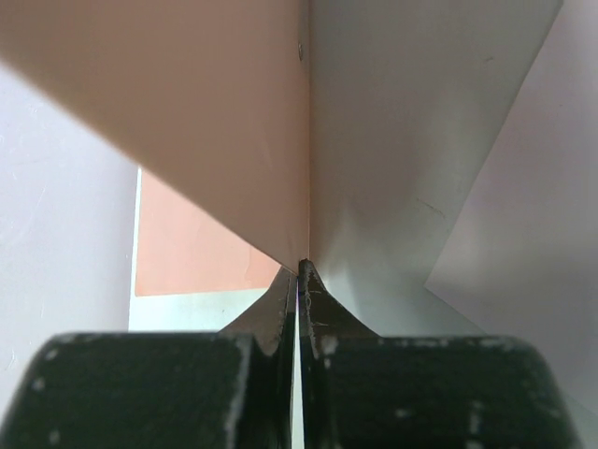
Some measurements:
Find the distance between pixel [523, 287] and the camera.
Answer: It's about 4.3 inches away.
How far away from the viewer does pixel [554, 361] sit?
Answer: It's about 4.0 inches away.
What's the depth to pixel [485, 222]?
Answer: Maybe 4.7 inches.
Guess how far pixel [517, 265] is from the lens.
Answer: The depth is 4.4 inches.
Could you estimate how far pixel [28, 340] is from the camera?
Answer: Roughly 19.4 inches from the viewpoint.
From where this photo was taken, how far away is pixel [78, 244]?
Answer: Depth: 21.4 inches.
How far does pixel [52, 274] lie from the point of view of this shot?
Answer: Estimated at 20.5 inches.
